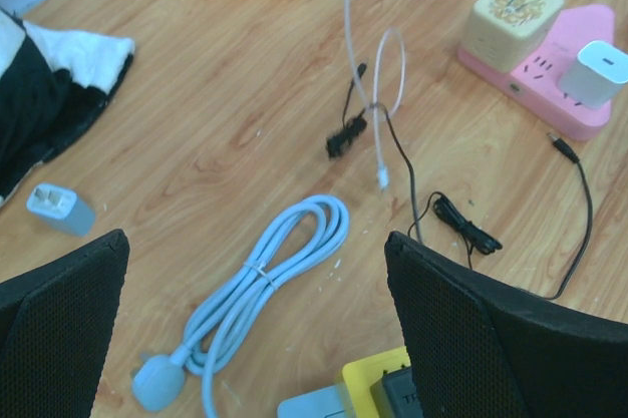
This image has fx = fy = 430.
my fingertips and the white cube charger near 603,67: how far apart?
36.5 centimetres
